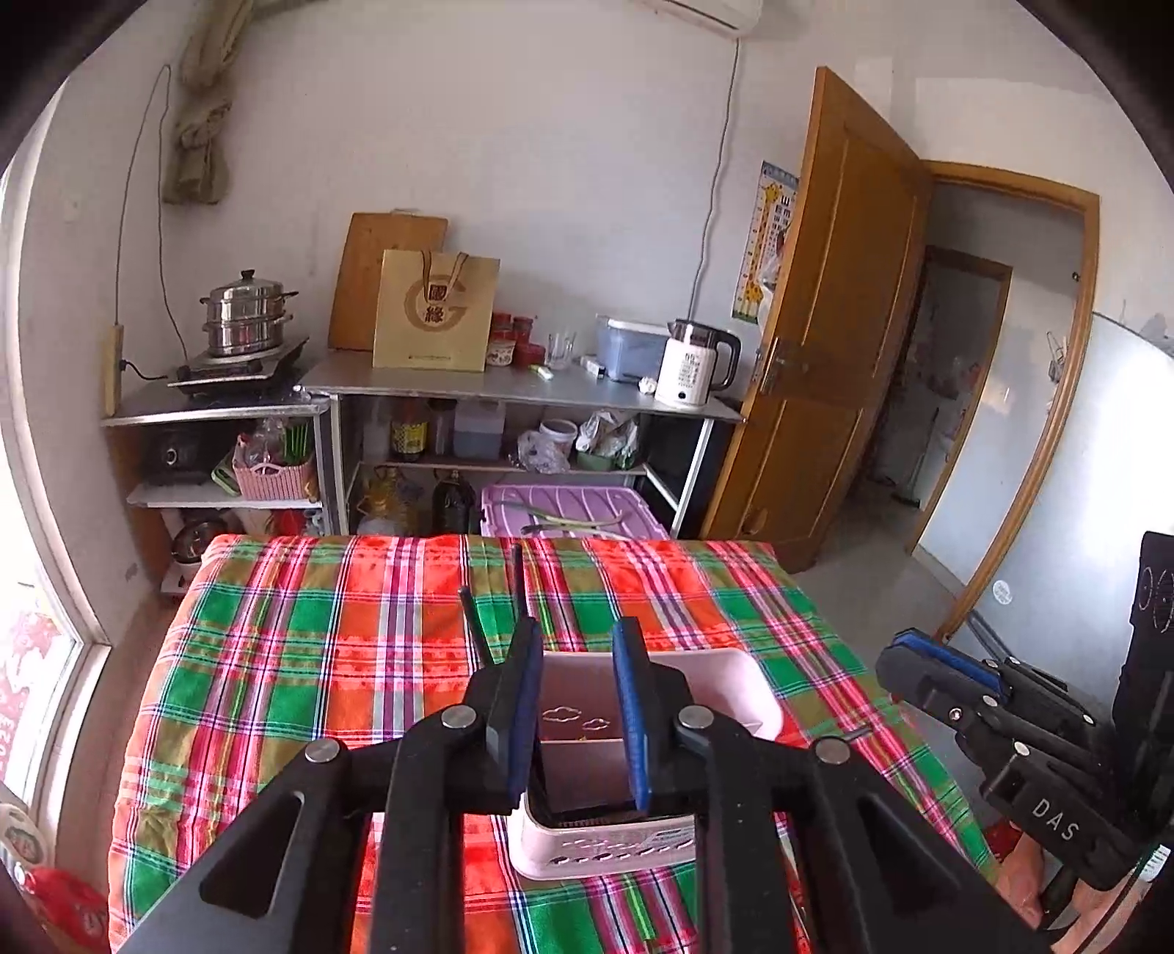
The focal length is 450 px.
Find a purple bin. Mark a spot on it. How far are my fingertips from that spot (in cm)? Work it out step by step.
Where the fingertips would meet: at (580, 631), depth ≈ 13.1 cm
Purple bin: at (573, 509), depth ≈ 141.2 cm
Forward = object depth − fingertip depth = 141.2 − 13.1 = 128.1 cm
Right of the fingertips ≈ -2.6 cm
Down from the fingertips ≈ -4.7 cm
Straight-line distance = √(forward² + right² + down²) = √(128.1² + (-2.6)² + (-4.7)²) = 128.2 cm
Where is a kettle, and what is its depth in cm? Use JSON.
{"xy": [694, 362], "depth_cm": 113.0}
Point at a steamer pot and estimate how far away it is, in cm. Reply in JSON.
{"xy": [245, 312], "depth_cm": 82.8}
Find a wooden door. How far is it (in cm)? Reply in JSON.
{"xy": [829, 315], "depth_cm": 119.1}
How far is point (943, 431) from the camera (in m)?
2.898
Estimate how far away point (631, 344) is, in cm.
130.0
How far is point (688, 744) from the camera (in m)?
0.072
